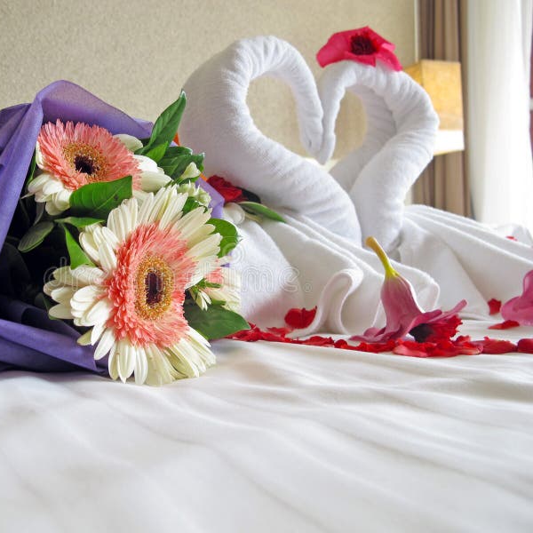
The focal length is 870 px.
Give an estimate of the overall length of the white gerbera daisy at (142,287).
11.1 centimeters
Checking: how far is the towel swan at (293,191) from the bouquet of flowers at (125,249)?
30.7 centimeters
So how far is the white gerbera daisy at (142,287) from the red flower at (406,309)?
19.5 centimeters
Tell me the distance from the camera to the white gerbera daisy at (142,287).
49.7 centimeters
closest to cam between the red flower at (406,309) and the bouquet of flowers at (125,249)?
the bouquet of flowers
